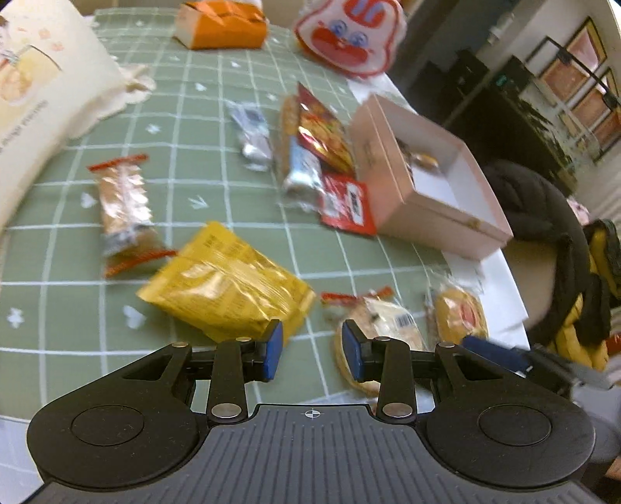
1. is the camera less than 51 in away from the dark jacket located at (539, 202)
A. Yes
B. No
A
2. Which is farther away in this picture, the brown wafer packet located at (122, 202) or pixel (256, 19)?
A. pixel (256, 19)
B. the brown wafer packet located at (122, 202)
A
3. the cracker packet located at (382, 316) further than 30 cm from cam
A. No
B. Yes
A
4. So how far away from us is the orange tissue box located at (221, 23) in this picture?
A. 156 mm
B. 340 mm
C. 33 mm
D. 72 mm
B
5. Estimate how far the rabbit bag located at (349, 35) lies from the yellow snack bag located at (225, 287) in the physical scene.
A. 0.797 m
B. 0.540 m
B
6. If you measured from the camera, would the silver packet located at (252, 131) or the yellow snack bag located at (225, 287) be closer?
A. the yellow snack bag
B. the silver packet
A
